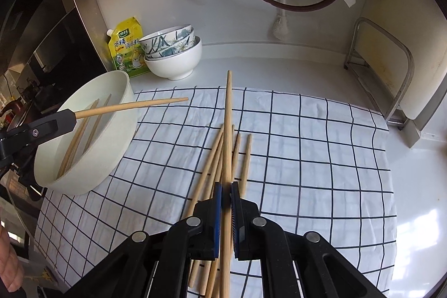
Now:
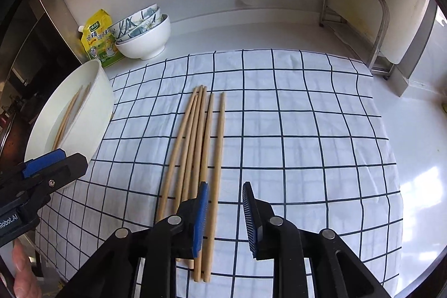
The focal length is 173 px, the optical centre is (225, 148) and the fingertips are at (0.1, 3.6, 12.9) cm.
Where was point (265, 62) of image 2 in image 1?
[292, 107]
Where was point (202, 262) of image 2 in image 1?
[214, 289]
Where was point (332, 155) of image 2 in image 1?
[341, 207]
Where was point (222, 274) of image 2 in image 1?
out of view
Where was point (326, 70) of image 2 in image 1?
[347, 122]
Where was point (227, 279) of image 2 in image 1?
out of view
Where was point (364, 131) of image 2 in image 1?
[372, 184]
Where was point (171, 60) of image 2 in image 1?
[200, 89]
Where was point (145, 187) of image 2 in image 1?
[165, 216]
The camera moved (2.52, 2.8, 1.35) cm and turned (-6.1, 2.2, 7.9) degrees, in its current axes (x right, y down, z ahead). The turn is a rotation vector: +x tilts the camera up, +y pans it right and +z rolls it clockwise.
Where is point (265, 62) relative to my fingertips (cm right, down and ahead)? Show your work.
In image 1: (292, 107)
Lens distortion: too large to triangulate
Depth by eye ≈ 23.8 cm
Right of the camera ≈ 6.3 cm
Down from the camera ≈ -13.4 cm
From the fingertips = (right, down, depth) - fingertips = (6.3, -13.4, 23.8) - (0.1, 3.6, 12.9) = (6.2, -17.0, 10.9) cm
If I closed now, would that point be between the fingertips? no
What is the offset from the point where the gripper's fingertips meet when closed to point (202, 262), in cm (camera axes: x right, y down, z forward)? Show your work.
In image 1: (214, 289)
Lens distortion: too large to triangulate
Depth by eye ≈ 14.6 cm
Right of the camera ≈ -2.3 cm
Down from the camera ≈ 11.5 cm
From the fingertips = (right, down, depth) - fingertips = (-2.3, 11.5, 14.6) - (0.1, 3.6, 12.9) = (-2.4, 7.9, 1.7) cm
If I closed now, would that point be between the fingertips? no
